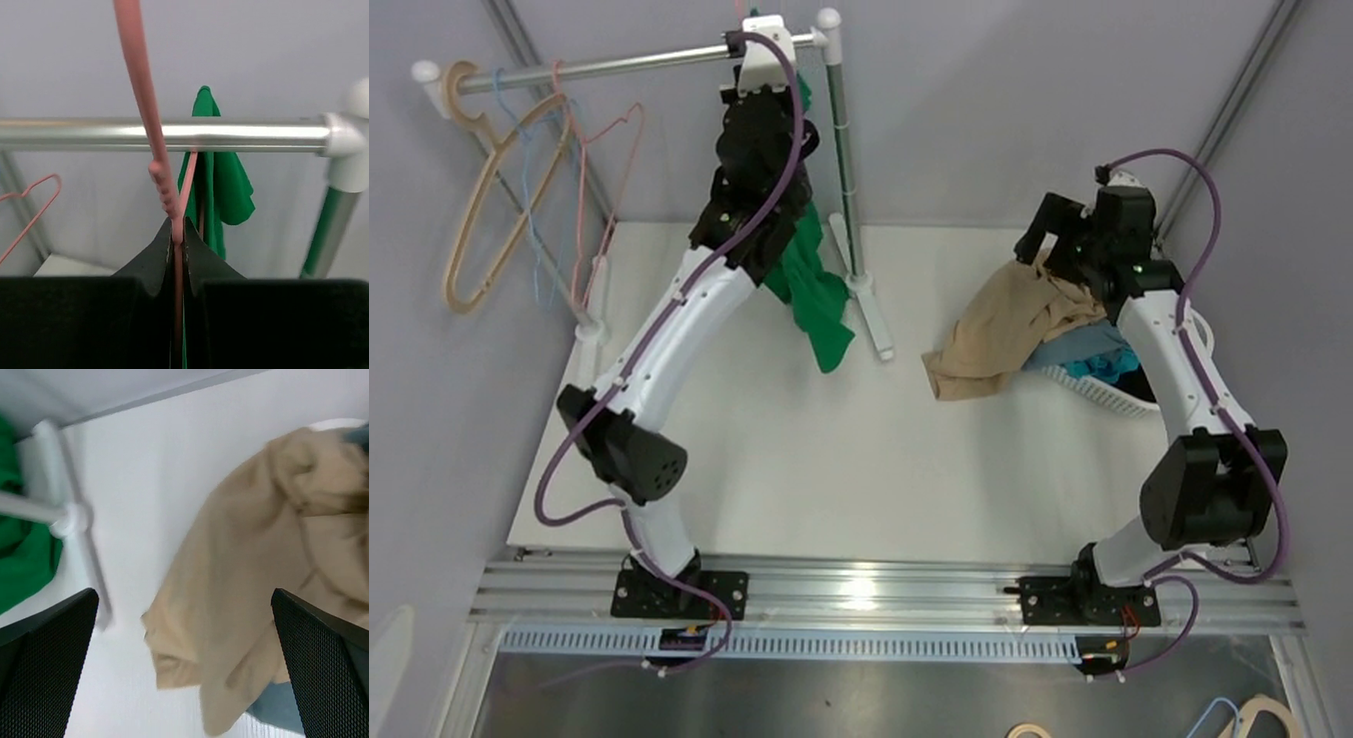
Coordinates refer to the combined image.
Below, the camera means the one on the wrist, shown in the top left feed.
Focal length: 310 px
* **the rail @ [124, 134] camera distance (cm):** 18.5
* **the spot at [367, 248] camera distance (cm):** 49.2
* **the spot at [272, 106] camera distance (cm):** 39.1
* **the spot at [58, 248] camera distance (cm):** 74.7
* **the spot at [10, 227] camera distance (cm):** 64.9
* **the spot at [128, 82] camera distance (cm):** 42.3
